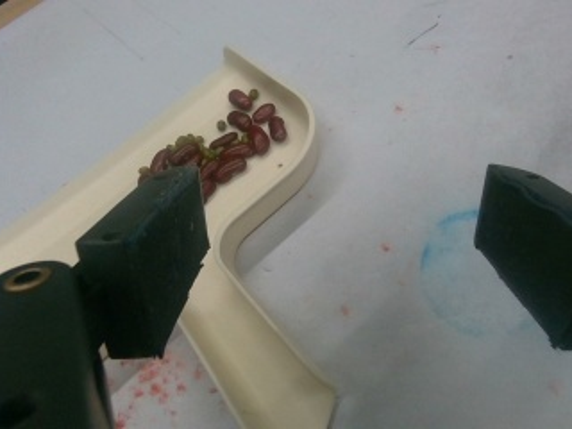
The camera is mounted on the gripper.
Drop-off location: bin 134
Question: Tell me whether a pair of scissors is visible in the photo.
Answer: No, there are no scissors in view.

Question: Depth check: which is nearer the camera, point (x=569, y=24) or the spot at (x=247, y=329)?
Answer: spot at (x=247, y=329)

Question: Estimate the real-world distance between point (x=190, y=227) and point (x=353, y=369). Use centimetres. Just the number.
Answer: 7.7

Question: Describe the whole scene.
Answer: A cream-coloured tray with a curved raised edge holds a cluster of dark red beans and small green pieces. It rests on a white surface marked with red specks and a faint blue ring. Dark gripper jaws reach in from the left and right sides.

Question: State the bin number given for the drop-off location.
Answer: Bin 134

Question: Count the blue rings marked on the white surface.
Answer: There is one blue ring on the white surface.

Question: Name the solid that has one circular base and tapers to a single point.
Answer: That solid is a cone.

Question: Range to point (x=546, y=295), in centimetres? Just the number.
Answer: 7.7

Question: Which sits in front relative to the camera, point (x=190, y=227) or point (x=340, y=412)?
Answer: point (x=190, y=227)

